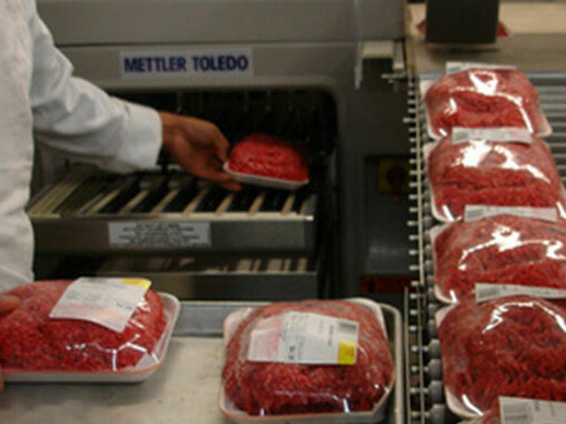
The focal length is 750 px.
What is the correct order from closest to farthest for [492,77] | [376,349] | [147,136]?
[376,349] → [492,77] → [147,136]

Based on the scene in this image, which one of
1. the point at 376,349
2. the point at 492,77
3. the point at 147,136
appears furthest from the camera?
the point at 147,136

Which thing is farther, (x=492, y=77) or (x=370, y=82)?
(x=370, y=82)

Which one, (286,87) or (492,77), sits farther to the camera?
(286,87)

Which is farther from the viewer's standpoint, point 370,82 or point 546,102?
point 370,82

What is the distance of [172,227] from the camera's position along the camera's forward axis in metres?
1.94

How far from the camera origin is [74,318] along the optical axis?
112 centimetres

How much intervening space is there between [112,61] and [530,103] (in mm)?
1161

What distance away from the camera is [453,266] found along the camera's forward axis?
114 cm

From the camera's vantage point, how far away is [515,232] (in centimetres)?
116

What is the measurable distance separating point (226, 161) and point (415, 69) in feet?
2.03

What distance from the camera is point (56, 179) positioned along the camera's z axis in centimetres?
235

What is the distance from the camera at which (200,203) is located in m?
2.07

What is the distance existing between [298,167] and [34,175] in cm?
84

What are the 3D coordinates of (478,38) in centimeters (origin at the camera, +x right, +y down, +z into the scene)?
(48, -43, 184)

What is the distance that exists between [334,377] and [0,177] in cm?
77

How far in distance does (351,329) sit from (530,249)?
0.98ft

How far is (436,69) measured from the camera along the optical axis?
1738 mm

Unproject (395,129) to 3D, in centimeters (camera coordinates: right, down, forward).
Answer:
(31, -23, 207)

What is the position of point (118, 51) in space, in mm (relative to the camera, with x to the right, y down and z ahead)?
(-449, -440, 2095)

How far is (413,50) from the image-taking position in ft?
6.28

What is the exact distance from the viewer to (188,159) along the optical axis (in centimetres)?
207

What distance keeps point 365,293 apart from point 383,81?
0.64 metres
